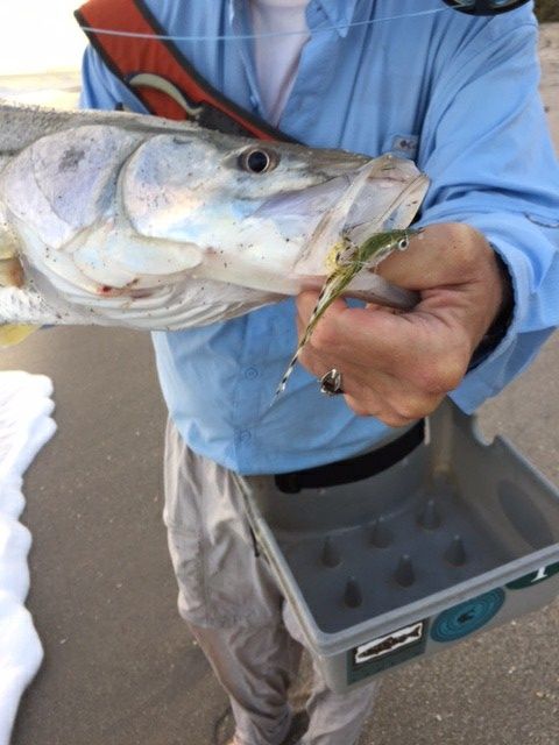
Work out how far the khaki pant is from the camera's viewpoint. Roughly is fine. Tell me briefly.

About 6 ft from the camera.

